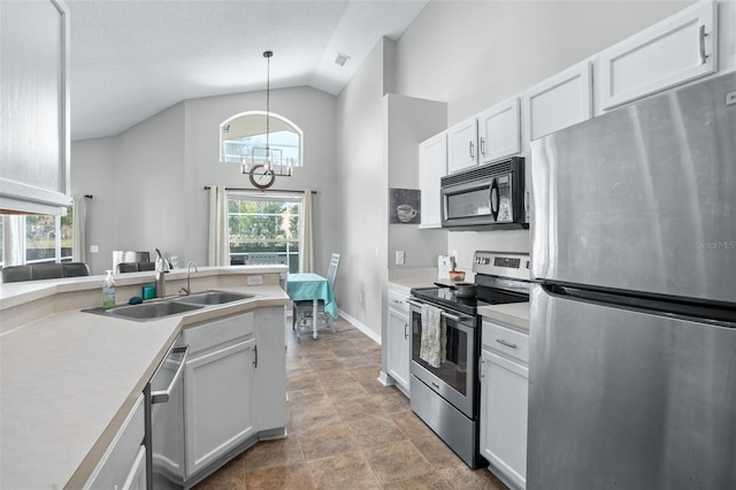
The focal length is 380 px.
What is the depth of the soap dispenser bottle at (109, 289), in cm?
199.1
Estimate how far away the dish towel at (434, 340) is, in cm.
236.0
